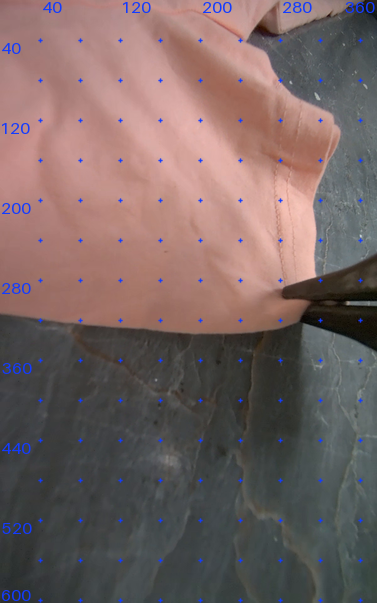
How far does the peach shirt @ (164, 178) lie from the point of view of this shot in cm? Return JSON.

{"answer_cm": 8.3}

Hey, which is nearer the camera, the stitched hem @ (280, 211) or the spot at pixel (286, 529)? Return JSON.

{"answer": "spot at pixel (286, 529)"}

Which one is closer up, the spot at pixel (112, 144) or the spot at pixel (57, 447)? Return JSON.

{"answer": "spot at pixel (57, 447)"}

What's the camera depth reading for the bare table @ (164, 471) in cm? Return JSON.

{"answer_cm": 6.1}

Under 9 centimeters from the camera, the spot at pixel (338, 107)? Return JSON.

{"answer": false}

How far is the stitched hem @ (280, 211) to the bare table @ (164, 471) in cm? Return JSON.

{"answer_cm": 11.9}

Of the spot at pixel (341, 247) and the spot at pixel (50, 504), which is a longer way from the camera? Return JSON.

{"answer": "spot at pixel (341, 247)"}

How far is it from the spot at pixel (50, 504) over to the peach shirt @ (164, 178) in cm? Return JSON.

{"answer_cm": 10.5}

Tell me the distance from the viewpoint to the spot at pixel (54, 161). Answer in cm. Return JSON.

{"answer_cm": 6.8}

